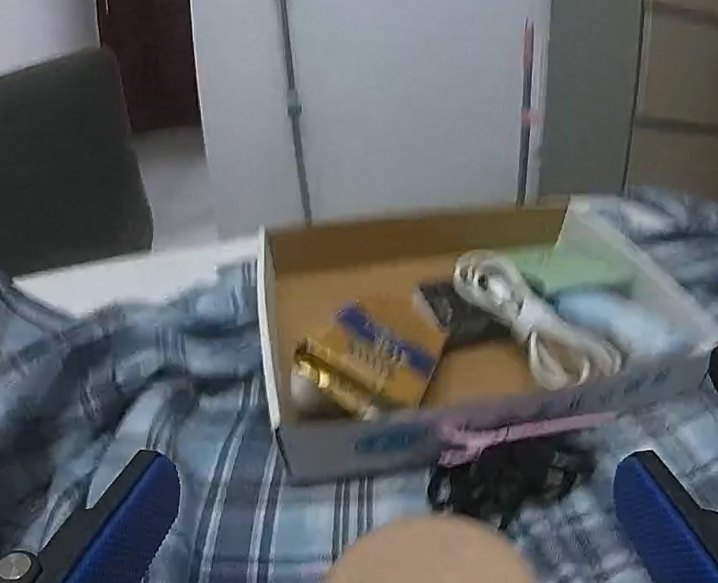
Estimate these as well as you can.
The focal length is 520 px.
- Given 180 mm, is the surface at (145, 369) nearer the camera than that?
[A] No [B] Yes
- A
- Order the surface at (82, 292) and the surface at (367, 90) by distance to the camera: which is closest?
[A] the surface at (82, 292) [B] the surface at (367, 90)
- A
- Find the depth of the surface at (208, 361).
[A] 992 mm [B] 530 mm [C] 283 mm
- C
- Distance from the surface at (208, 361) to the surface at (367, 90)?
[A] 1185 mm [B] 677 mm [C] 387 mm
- A
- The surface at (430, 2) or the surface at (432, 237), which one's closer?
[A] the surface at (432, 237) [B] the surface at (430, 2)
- A
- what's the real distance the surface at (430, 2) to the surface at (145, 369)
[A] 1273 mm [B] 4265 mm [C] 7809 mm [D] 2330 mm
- A
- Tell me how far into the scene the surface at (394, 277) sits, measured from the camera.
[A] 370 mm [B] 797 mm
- A
